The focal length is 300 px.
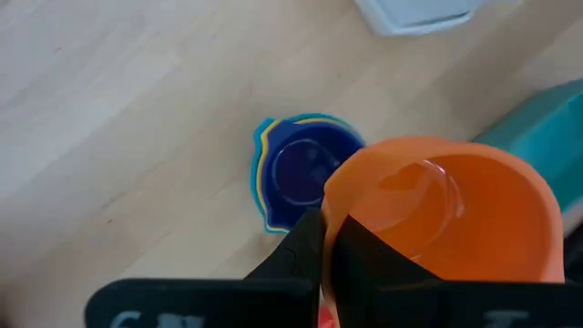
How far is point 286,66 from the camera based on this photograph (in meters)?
0.24

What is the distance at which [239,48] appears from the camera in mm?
232

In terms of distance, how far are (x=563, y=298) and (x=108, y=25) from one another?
0.27m

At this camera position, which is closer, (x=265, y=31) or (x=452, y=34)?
(x=265, y=31)

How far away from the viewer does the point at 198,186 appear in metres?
0.24

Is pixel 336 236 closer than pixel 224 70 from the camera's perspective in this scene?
Yes

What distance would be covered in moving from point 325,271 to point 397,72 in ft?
0.74

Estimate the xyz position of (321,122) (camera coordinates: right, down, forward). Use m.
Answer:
(0.018, -0.030, 0.197)

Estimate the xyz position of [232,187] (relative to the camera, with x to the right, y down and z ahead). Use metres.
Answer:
(-0.051, 0.016, 0.244)

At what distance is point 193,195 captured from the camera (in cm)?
23.8

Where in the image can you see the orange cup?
(447, 214)

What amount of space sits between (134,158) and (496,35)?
342 mm

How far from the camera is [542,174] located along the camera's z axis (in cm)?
30.6

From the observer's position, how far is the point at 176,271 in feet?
0.79

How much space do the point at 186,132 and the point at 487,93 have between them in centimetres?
28.2

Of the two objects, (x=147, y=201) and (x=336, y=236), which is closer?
(x=336, y=236)

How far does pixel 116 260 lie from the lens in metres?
0.23

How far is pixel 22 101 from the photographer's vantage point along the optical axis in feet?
0.67
